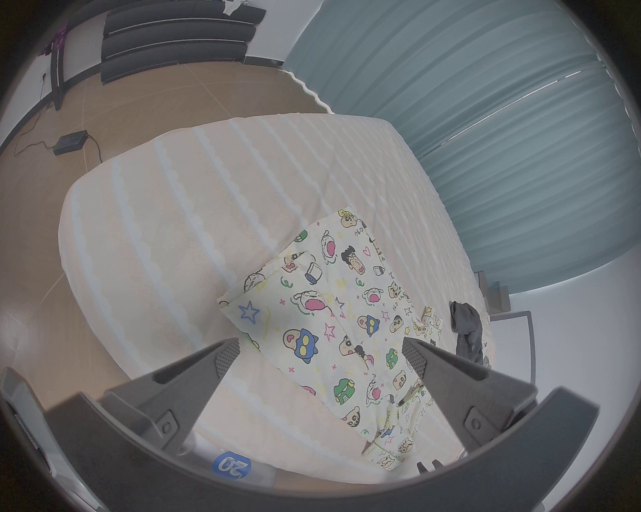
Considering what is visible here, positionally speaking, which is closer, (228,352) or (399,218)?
(228,352)

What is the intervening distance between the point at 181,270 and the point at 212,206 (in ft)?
0.33

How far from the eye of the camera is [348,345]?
0.27 meters

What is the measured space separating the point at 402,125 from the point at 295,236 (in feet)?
4.92

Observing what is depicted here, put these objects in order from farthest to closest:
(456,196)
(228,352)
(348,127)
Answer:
(456,196) → (348,127) → (228,352)

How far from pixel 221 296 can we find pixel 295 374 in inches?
5.62

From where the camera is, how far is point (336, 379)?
238mm

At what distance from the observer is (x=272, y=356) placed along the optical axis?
0.20 metres

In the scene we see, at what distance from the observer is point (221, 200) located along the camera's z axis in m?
0.23

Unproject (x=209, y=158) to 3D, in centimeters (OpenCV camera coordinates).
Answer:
(-18.4, -16.3, 23.3)

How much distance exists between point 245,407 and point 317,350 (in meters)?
0.12

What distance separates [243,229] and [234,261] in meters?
0.05

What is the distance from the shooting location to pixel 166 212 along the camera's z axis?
17.9cm

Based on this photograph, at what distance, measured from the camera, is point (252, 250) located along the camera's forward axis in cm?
23.8

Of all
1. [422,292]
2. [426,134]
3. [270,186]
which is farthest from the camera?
[426,134]

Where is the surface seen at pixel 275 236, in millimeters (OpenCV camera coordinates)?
(-69, -31, 266)

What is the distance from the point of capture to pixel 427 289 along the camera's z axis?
52.0cm

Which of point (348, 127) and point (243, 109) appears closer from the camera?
point (348, 127)

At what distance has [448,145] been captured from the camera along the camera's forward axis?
0.98 meters

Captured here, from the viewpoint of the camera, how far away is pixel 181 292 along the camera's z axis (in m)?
0.17

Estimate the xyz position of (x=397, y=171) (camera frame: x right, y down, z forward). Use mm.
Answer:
(334, -366, 661)

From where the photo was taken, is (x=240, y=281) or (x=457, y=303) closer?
(x=240, y=281)

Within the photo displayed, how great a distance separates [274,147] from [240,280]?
283 millimetres
